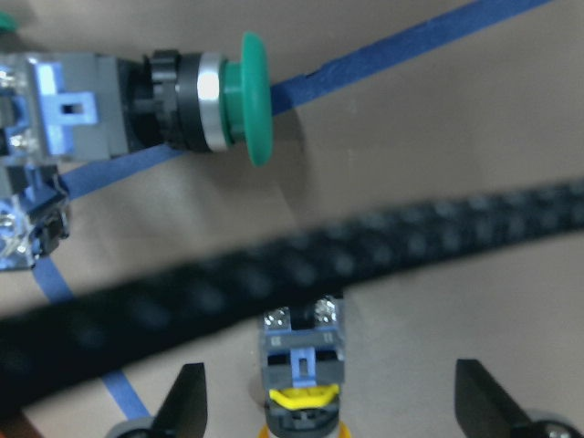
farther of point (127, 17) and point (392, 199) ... Point (392, 199)
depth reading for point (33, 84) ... 113 mm
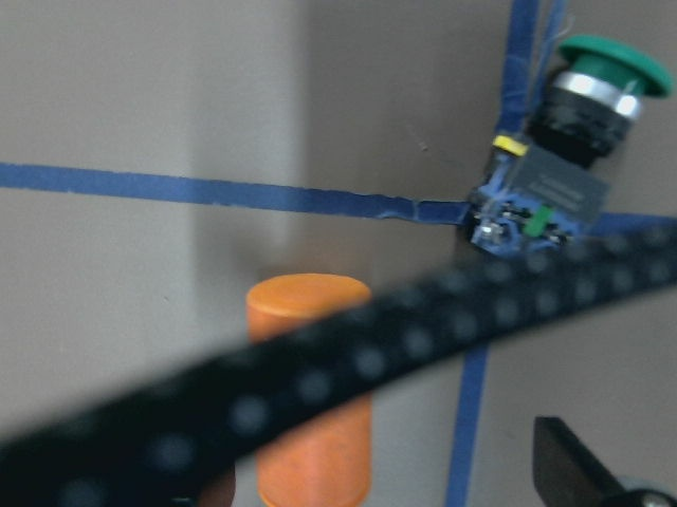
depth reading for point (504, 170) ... 163 mm
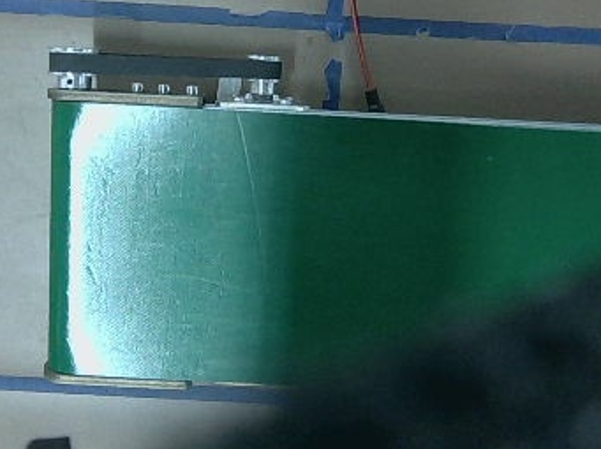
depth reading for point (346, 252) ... 437 mm
